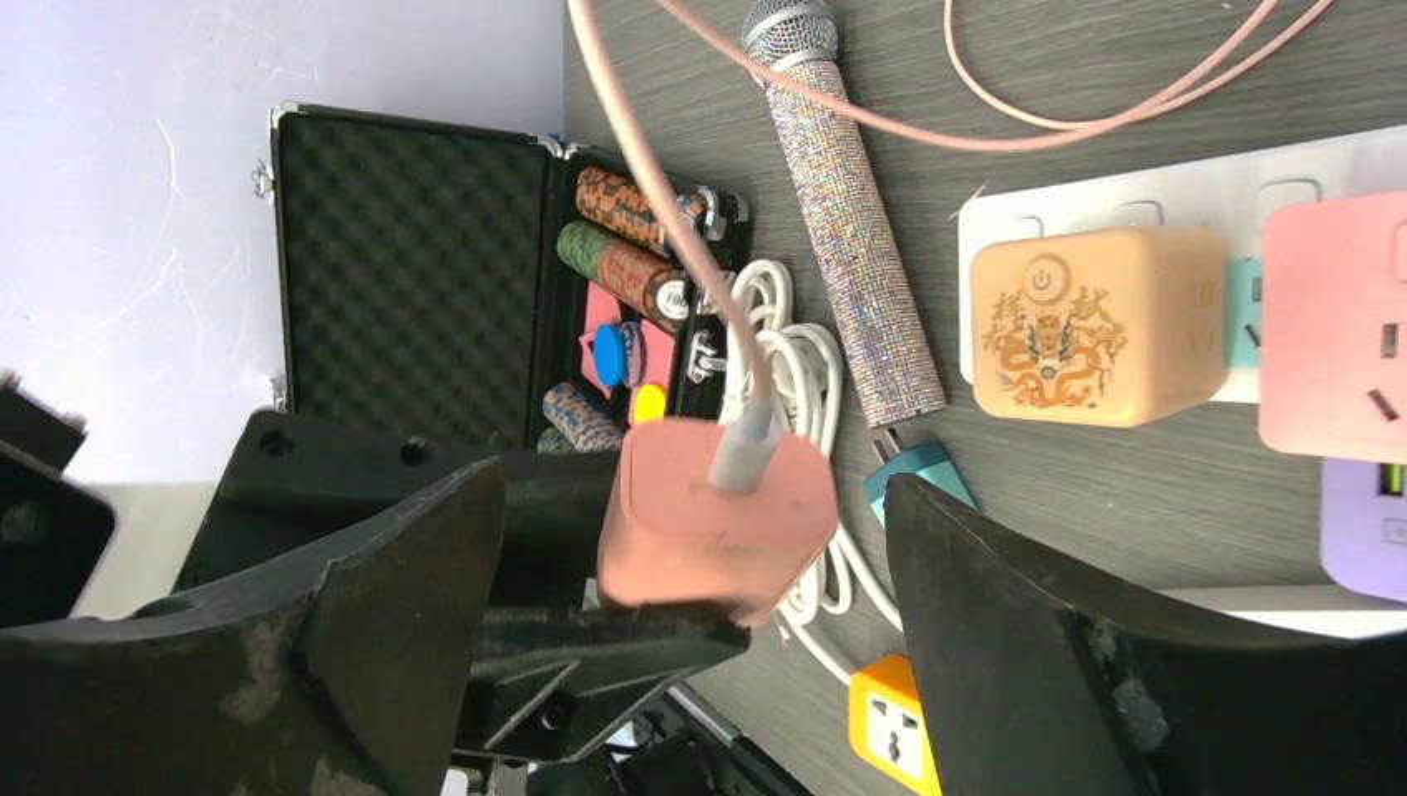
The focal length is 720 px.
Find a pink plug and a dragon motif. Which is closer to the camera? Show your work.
Pink plug: pixel (705, 546), depth ≈ 13.1 cm
Dragon motif: pixel (1057, 344), depth ≈ 21.2 cm
Compare the depths: 13.1 < 21.2
Answer: pink plug
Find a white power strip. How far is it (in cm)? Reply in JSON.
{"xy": [1223, 191], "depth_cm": 22.4}
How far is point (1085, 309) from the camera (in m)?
0.20
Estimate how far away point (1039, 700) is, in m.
0.08
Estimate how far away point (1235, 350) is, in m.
0.23
